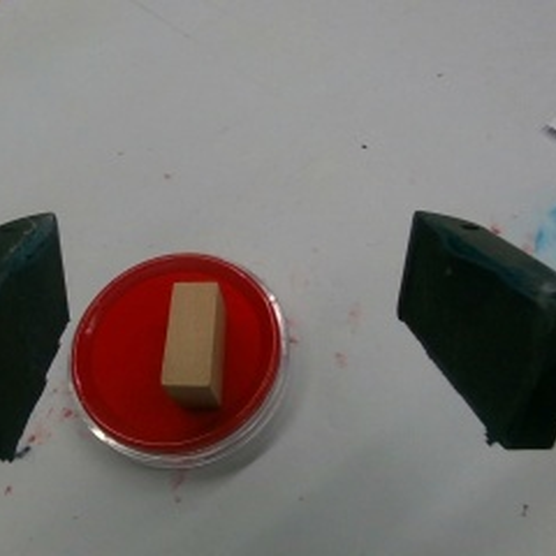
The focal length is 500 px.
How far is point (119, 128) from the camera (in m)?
0.264
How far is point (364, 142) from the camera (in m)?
0.230
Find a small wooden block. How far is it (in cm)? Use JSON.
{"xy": [195, 318], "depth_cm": 15.7}
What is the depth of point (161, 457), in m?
0.161
